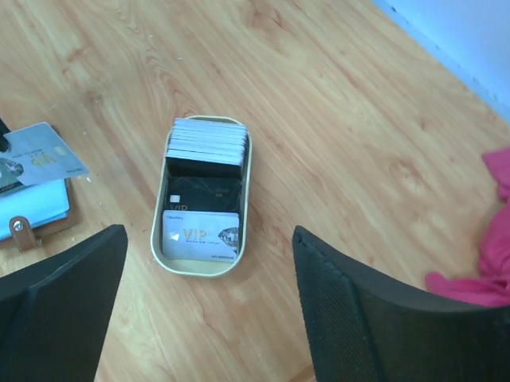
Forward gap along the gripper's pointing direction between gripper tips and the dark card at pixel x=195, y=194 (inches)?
I'd say 6.8 inches.

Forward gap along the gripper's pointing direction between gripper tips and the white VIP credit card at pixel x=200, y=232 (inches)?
I'd say 5.2 inches.

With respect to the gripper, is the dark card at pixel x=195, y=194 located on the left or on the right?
Left, judging by the image.

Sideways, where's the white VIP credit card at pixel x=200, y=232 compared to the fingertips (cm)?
Something like 1.6 centimeters to the left.

